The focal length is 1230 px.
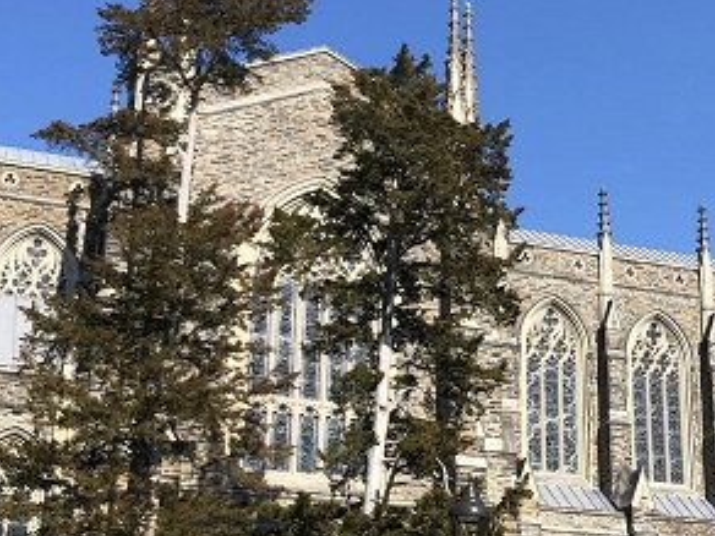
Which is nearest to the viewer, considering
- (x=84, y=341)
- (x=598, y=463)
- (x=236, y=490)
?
(x=84, y=341)

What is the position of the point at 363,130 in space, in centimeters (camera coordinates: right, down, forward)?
(15, -277, 2527)

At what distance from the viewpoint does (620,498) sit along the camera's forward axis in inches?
1329

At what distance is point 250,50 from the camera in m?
28.2

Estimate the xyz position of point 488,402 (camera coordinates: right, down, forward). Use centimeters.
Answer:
(302, 311, 2812)

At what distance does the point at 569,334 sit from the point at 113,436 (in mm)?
19663

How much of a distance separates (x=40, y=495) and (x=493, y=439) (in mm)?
10391

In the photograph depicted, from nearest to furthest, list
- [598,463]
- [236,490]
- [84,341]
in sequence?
[84,341] < [236,490] < [598,463]

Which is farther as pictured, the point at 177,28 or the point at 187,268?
the point at 177,28

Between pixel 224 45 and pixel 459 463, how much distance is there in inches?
415

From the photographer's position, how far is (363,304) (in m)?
24.9

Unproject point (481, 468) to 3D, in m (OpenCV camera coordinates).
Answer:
(2.75, 4.47, 27.05)

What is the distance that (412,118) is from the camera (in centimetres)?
2509

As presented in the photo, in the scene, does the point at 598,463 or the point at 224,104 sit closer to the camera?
the point at 224,104

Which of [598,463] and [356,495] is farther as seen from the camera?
[598,463]

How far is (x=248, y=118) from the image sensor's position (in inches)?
1177

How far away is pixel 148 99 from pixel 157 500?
393 inches

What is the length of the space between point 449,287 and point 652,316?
15743mm

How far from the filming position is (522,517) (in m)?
29.1

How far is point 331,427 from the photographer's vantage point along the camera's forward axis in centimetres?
2819

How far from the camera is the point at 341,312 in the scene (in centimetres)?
2485

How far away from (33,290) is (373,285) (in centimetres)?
1121

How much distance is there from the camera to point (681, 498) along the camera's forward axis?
118 feet
